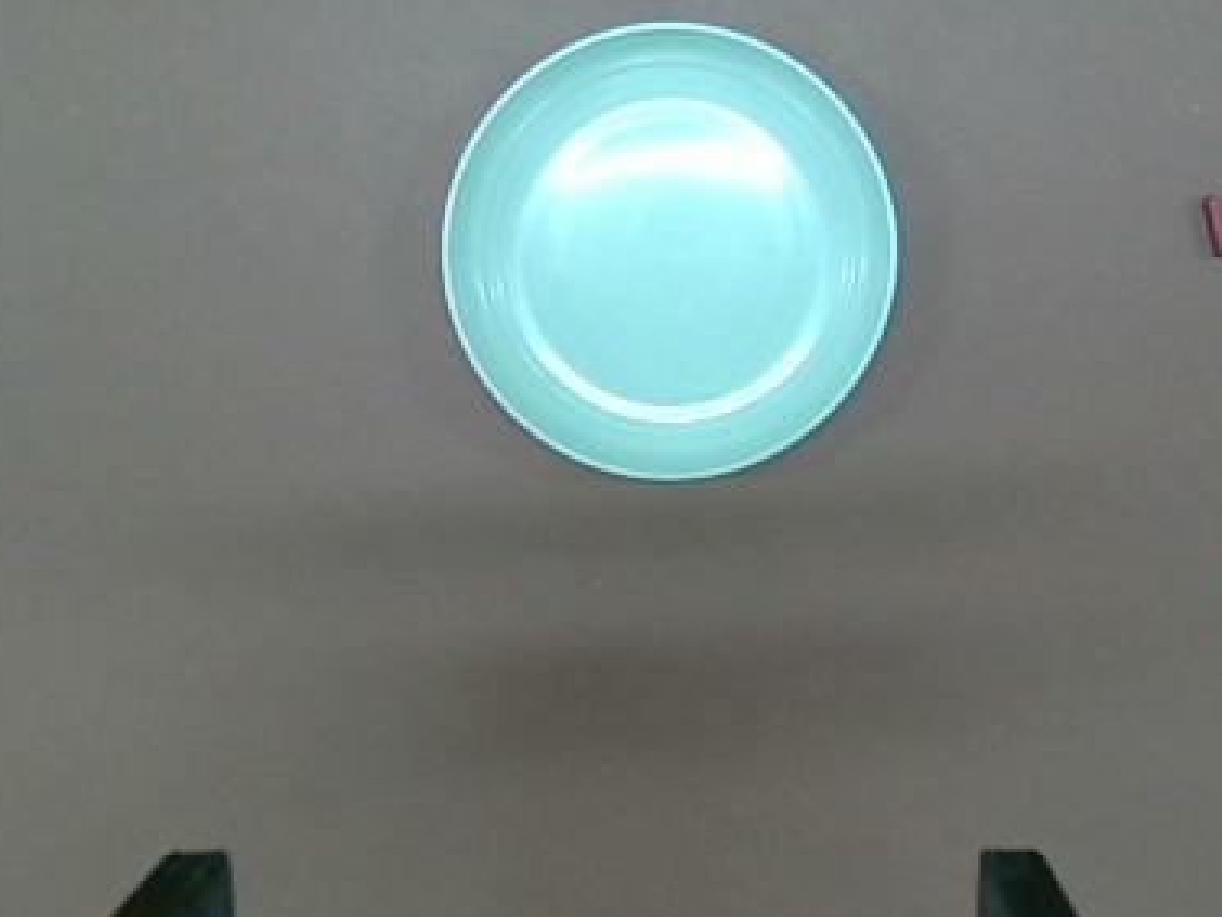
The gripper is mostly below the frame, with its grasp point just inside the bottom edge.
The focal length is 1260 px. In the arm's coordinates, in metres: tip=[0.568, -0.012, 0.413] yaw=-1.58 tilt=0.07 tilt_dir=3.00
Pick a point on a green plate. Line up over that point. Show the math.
Green plate: pixel (667, 232)
Going straight down, the gripper lands at: (675, 399)
Offset right in the image ≈ -0.002 m
Offset up in the image ≈ 0.075 m
Image right, in the arm's axes = (cos(yaw), sin(yaw)) = (cos(-1.58), sin(-1.58)) = (-0.009, -1.000)
Image up, in the arm's axes = (-sin(yaw), cos(yaw)) = (1.000, -0.009)
Move = offset right × image right + offset up × image up = -0.002 × (-0.009, -1.000) + 0.075 × (1.000, -0.009) = (0.075, 0.001) m
Goal = tip + move = (0.568, -0.012) + (0.075, 0.001) = (0.643, -0.011) m
Distance to move = √(0.075² + 0.001²) = 0.075 m
Already lined up (within 0.02 m)? 0.075 ≥ 0.02, so no
